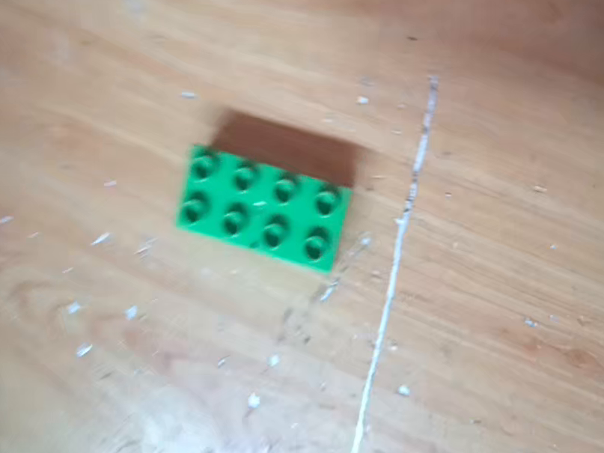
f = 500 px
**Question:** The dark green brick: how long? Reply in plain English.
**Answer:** 6.3 centimetres or so.

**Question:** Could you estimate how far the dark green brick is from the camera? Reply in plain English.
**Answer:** Roughly 19.1 centimetres.

